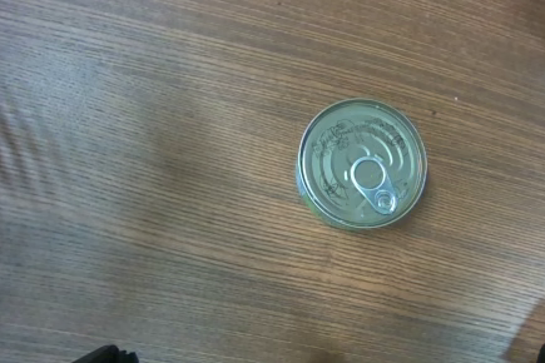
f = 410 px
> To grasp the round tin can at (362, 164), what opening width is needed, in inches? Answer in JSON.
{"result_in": 3.0}
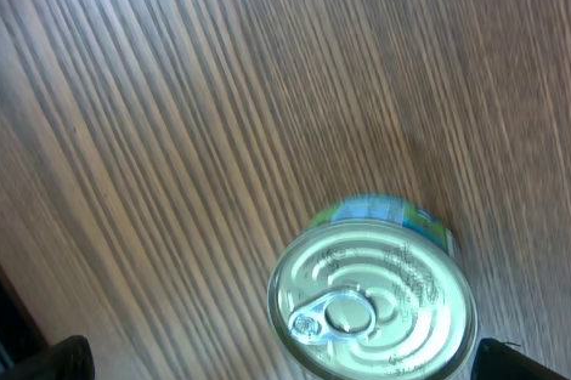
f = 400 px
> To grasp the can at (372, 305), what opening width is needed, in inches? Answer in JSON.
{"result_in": 2.8}
